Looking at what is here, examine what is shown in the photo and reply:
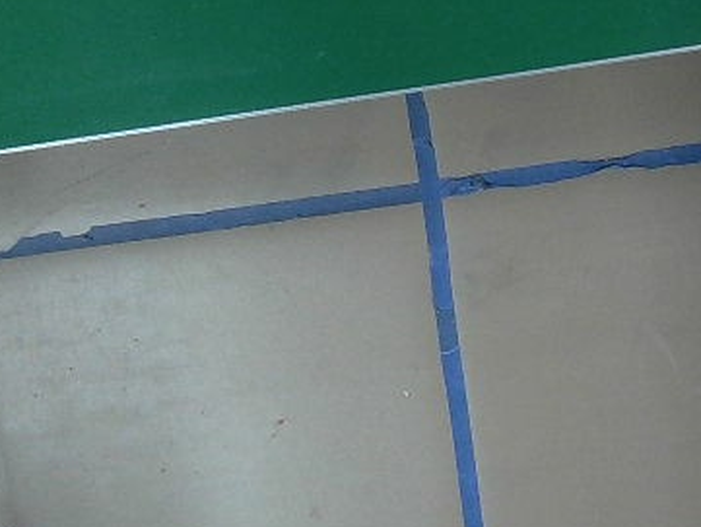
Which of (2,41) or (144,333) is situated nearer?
(2,41)

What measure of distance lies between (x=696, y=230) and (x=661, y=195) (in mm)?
26

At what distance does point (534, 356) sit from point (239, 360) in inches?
6.05

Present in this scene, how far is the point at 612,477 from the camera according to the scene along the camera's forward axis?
47.1 cm

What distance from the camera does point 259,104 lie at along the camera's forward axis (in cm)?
38.9

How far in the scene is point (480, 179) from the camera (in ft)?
1.50

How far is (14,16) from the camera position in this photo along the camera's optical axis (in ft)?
1.29

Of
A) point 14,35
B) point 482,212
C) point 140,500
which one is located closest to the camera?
point 14,35

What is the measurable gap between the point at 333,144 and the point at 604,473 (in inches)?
8.80

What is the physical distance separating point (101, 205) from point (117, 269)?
0.111ft

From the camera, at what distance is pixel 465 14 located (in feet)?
1.24

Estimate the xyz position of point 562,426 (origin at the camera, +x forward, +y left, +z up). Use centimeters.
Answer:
(47.0, -11.1, -8.6)

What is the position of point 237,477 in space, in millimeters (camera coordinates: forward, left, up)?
(487, 59, -113)

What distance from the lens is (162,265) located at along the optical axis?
47.4cm

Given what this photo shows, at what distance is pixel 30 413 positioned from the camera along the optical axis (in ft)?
1.61

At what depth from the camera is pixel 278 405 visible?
0.48m

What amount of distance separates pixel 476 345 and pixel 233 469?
0.14 m

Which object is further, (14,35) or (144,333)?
(144,333)

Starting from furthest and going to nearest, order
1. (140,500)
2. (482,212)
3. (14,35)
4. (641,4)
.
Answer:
(140,500)
(482,212)
(14,35)
(641,4)

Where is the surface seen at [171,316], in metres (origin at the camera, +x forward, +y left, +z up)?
(0.478, 0.092, -0.027)

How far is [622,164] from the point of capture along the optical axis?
449 mm

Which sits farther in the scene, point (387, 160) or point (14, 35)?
point (387, 160)

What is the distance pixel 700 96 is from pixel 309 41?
0.661ft
